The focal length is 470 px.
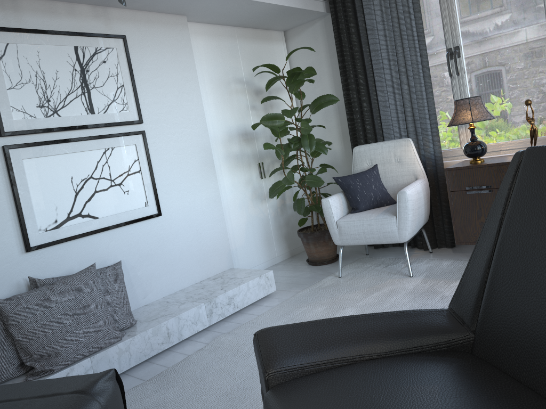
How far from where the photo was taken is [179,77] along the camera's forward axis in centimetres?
307

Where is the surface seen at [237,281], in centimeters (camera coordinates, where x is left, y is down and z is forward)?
(22, 59, 290)

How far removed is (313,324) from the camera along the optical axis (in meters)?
1.28

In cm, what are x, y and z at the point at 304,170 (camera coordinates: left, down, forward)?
(-23, -11, 350)

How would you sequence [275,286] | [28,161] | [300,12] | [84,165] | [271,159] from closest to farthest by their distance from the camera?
[28,161], [84,165], [275,286], [300,12], [271,159]

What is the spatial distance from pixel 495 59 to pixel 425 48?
1.46ft

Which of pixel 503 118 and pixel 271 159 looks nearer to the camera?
pixel 503 118

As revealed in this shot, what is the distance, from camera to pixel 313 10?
358 centimetres

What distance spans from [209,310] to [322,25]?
2451 millimetres

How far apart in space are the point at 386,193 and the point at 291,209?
101cm

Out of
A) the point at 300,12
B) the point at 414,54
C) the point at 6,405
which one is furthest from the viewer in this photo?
the point at 300,12

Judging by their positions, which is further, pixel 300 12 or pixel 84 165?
pixel 300 12

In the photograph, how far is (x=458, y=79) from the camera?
3210 mm

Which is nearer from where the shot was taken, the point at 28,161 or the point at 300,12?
the point at 28,161

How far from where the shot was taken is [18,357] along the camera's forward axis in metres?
2.02

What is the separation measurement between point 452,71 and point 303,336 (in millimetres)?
2581

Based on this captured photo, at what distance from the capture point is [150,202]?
2813mm

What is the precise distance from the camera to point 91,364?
6.88ft

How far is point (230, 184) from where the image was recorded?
347cm

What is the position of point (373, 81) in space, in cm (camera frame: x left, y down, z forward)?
(-74, -77, 350)

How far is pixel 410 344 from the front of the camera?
119 centimetres

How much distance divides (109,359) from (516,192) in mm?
1857

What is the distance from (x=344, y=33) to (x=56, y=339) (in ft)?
9.10
